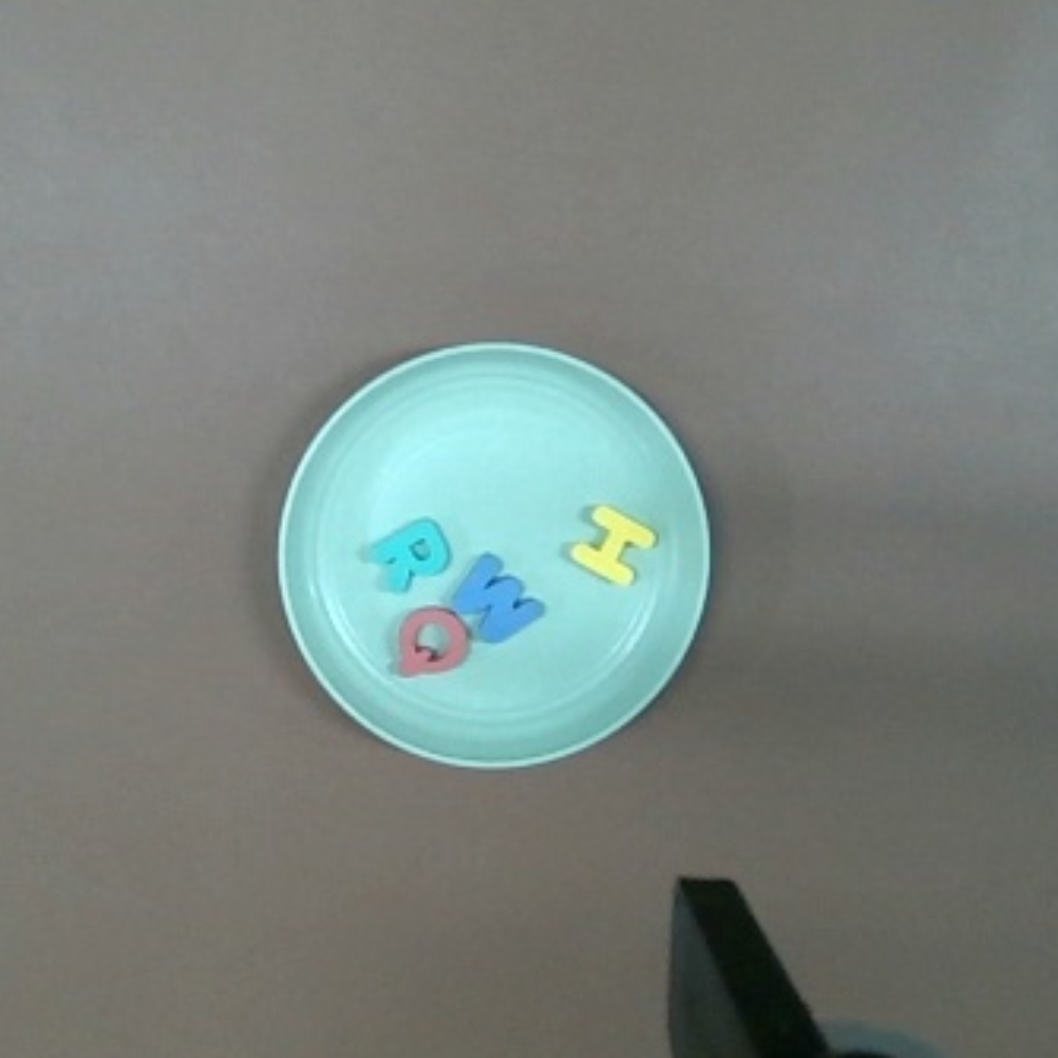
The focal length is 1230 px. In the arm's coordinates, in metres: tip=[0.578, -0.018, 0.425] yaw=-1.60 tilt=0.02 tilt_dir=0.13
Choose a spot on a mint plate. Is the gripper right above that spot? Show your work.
Mint plate: at (492, 419)
Spot straight below the gripper: (373, 544)
Offset right in the picture: about 0.058 m
Offset up in the picture: about 0.059 m
Picture right, in the arm's axes = (cos(yaw), sin(yaw)) = (cos(-1.60), sin(-1.60)) = (-0.029, -1.000)
Picture up, in the arm's axes = (-sin(yaw), cos(yaw)) = (1.000, -0.029)
Move = offset right * picture right + offset up * picture up = 0.058 * (-0.029, -1.000) + 0.059 * (1.000, -0.029) = (0.057, -0.060) m
Goal = tip + move = (0.578, -0.018) + (0.057, -0.060) = (0.635, -0.078) m
Distance to move = sqrt(0.057^2 + (-0.060)^2) = 0.083 m
Lined up (within 0.02 m)? 0.083 >= 0.02, so no
